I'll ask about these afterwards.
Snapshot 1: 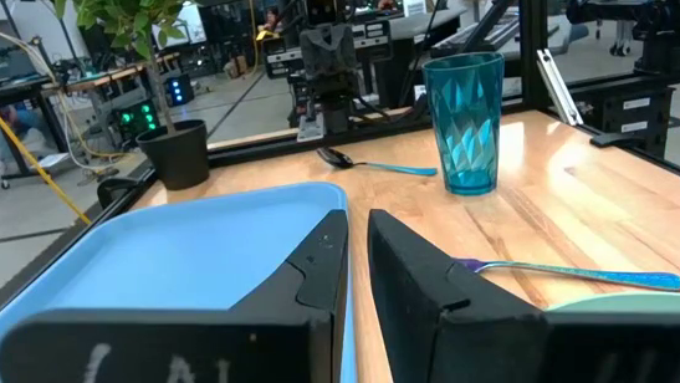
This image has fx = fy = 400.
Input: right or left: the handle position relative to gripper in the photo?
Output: right
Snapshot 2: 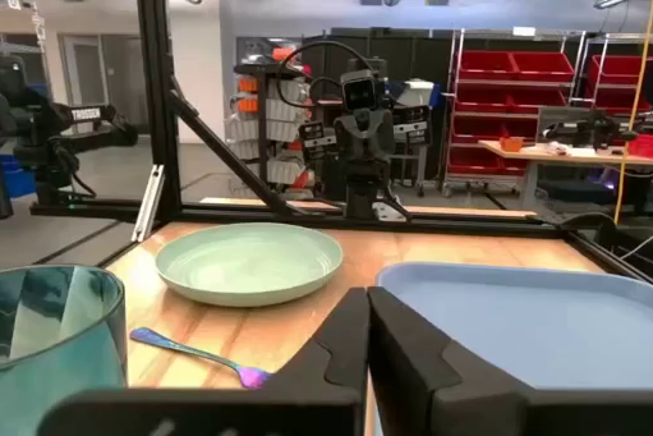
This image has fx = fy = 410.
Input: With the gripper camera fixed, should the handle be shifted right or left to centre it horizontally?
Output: right
